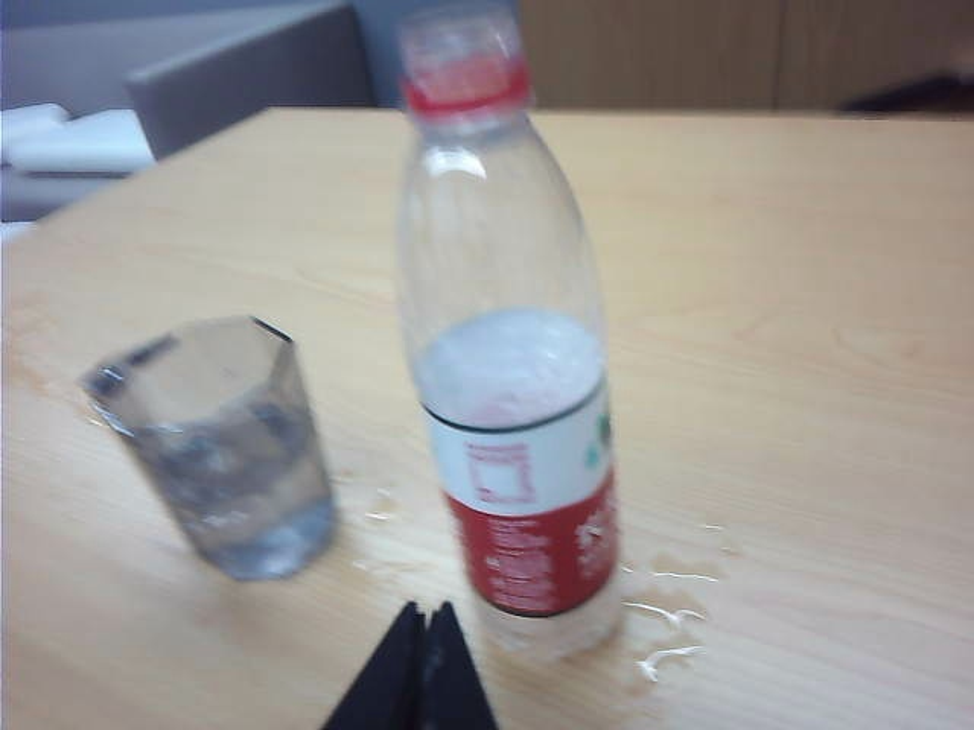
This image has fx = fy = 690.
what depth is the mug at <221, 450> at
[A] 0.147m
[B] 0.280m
B
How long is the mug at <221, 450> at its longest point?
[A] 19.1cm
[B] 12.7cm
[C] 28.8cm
B
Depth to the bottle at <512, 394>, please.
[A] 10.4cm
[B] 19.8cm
B
